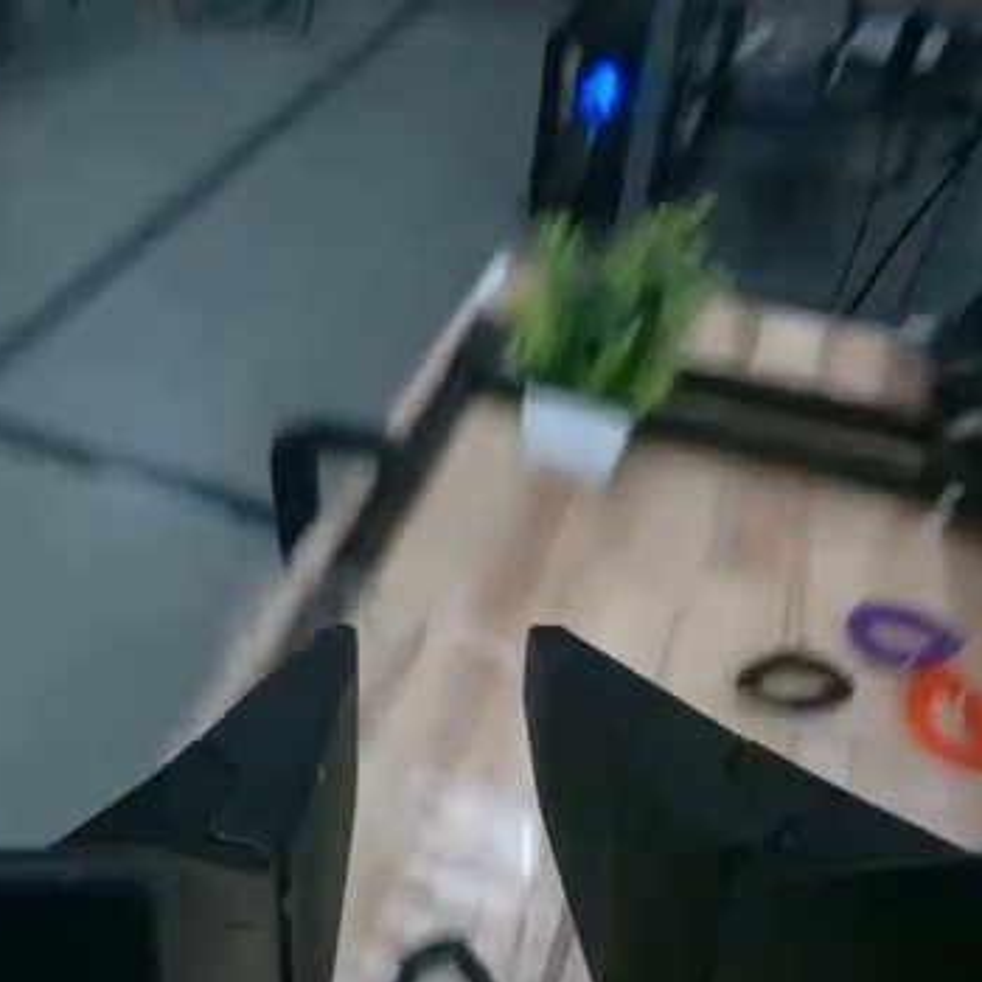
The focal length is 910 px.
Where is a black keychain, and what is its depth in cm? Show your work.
Position in the image: (792, 663)
Endpoints: (736, 681), (851, 681)
Size in the image = 851 - 736 = 115 px
Actual size ≈ 6.1 cm
Depth = focal length * actual size / size in the image = 910 * 6.1 / 115 = 48.3 cm
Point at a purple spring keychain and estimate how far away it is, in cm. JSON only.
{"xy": [899, 635], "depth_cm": 49.4}
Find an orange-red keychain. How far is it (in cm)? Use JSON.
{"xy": [941, 691], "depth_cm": 47.0}
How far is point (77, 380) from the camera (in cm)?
218.2
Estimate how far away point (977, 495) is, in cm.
54.7
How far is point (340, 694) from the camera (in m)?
0.09
